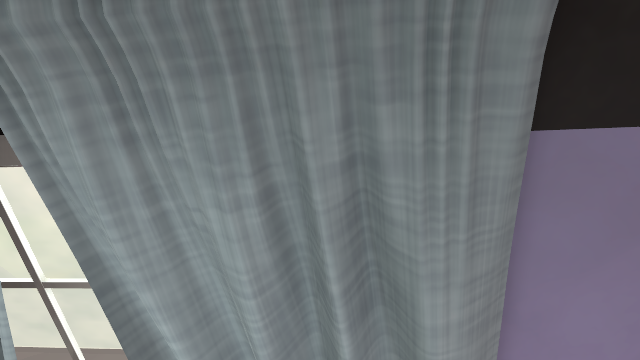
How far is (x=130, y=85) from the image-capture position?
378 millimetres

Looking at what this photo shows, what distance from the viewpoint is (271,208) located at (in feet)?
1.39

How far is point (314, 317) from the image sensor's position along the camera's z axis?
52.4cm

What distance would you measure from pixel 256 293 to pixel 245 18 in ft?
0.87

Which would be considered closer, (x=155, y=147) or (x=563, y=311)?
(x=155, y=147)

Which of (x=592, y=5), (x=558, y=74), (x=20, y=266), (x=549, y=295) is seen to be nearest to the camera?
(x=592, y=5)

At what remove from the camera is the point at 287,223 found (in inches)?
17.66

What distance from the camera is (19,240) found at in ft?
2.22

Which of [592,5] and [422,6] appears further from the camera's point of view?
[592,5]

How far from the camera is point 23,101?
0.39 m

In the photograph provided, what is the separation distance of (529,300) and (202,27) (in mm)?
476

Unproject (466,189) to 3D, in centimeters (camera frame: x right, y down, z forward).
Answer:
(12.9, 0.8, 37.6)

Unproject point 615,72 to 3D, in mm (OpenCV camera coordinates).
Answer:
(269, -98, 388)

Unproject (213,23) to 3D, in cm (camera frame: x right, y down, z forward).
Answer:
(-8.1, -11.8, 32.3)

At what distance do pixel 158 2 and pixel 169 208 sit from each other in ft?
0.68

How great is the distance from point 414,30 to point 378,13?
0.03m

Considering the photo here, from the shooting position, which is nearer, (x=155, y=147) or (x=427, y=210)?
(x=427, y=210)

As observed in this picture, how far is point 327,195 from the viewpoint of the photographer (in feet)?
1.28

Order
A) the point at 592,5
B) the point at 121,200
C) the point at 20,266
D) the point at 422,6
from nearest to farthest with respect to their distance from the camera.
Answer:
the point at 422,6 < the point at 592,5 < the point at 121,200 < the point at 20,266

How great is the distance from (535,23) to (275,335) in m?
0.39

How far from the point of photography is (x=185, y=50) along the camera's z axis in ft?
1.12

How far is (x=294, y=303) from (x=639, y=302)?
0.41m

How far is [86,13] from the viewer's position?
328 mm
